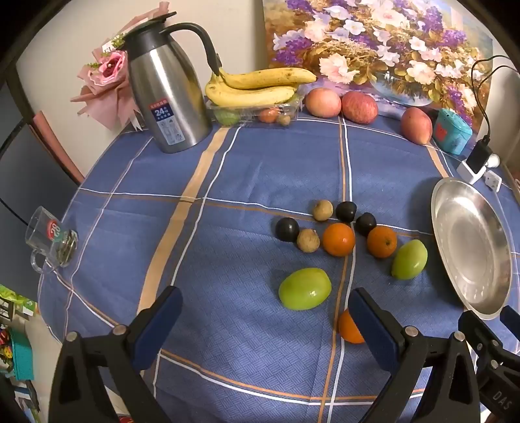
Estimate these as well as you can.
Operator: Does the steel jug sit sideways between the green fruit at <305, 288> and the image's left edge?
Robot: yes
Operator: Name the side of the steel jug where the orange at <338, 238> is, left or right.
Robot: right
Operator: If you slide a sheet of paper up over the printed photo from its bottom edge, which of the steel jug or the orange at <338, 238> gets hidden first?
Robot: the orange
Operator: Which fits the blank to make this true, farther from or closer to: 'the green fruit at <305, 288> is ___ the camera than the steel jug'?
Robot: closer to
